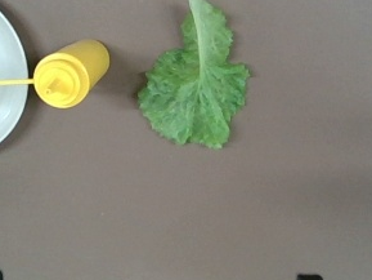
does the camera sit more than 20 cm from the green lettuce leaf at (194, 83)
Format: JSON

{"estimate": true}

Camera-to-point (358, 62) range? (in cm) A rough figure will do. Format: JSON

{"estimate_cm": 55}

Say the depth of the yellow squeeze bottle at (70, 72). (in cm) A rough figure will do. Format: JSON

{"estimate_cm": 41}

